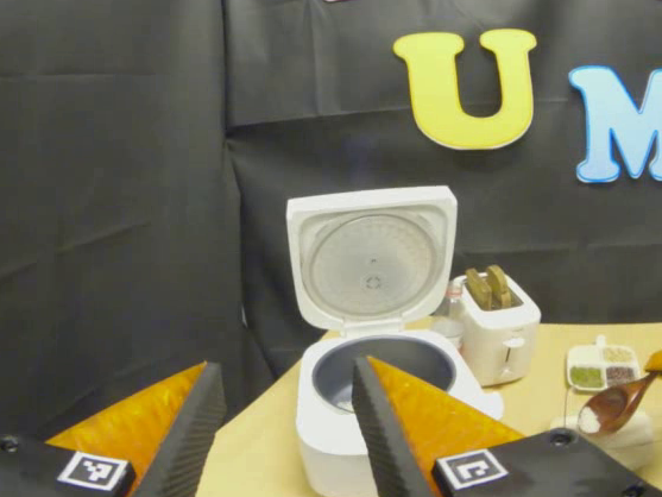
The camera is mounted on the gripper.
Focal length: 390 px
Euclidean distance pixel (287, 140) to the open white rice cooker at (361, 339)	0.692 m
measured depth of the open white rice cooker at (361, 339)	0.642 m
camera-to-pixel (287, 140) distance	1.048 m
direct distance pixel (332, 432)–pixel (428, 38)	0.972 m
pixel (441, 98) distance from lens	0.856 m
